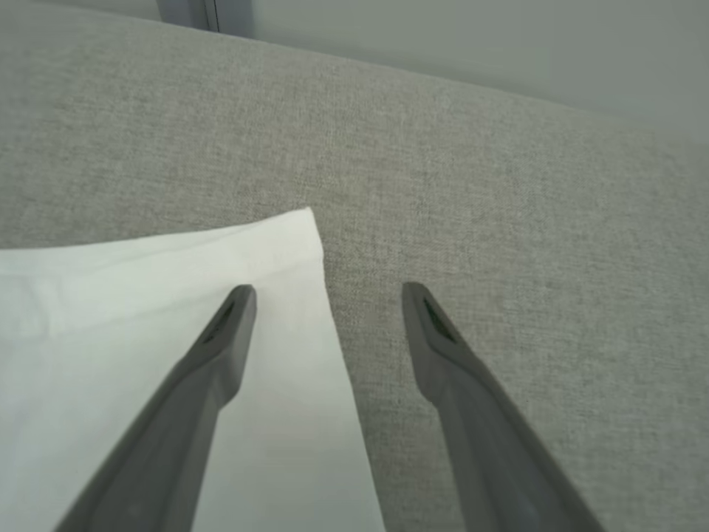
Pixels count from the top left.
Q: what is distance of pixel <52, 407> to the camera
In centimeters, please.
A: 8.6 centimeters
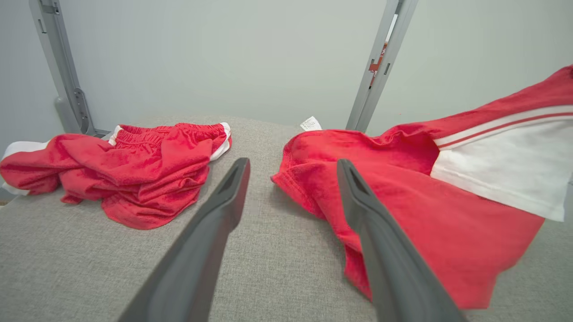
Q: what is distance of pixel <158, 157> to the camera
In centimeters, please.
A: 24.4 centimeters
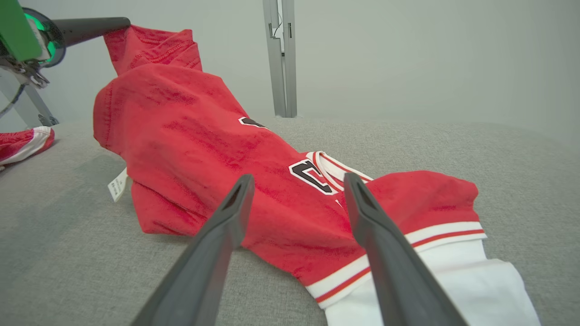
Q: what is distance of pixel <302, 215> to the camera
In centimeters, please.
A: 17.7 centimeters
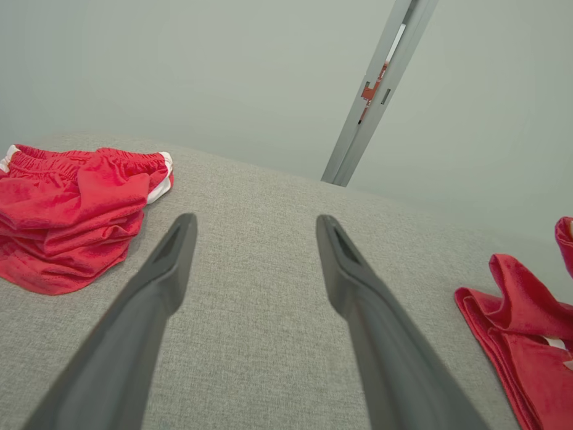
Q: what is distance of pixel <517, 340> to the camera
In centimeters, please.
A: 27.7 centimeters
